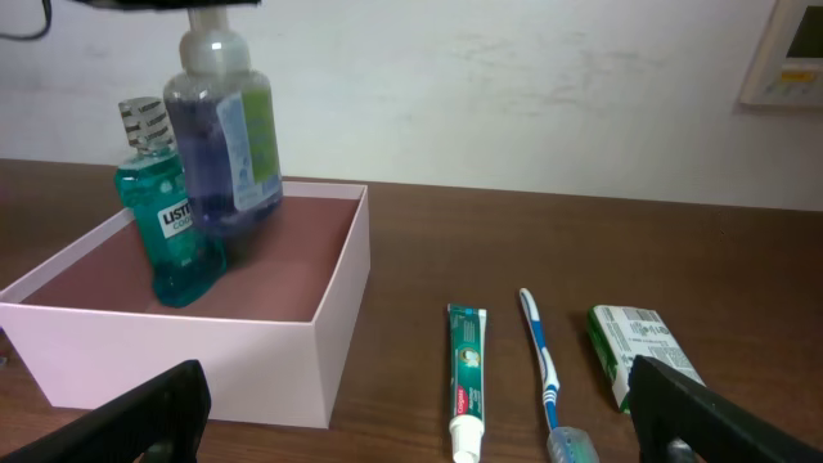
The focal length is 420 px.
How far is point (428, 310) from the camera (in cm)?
38.2
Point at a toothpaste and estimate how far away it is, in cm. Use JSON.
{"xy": [467, 319], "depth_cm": 34.9}
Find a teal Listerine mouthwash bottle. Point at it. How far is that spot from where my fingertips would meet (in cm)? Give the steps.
Where the fingertips would meet: at (406, 383), depth ≈ 9.5 cm
Teal Listerine mouthwash bottle: at (187, 257), depth ≈ 36.0 cm
Ahead = object depth − fingertip depth = 36.0 − 9.5 = 26.5 cm
Right of the fingertips ≈ -19.1 cm
Down from the fingertips ≈ -1.1 cm
Straight-line distance = √(ahead² + right² + down²) = √(26.5² + (-19.1)² + (-1.1)²) = 32.7 cm
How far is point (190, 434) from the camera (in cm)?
8.8
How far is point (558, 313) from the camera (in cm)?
38.2
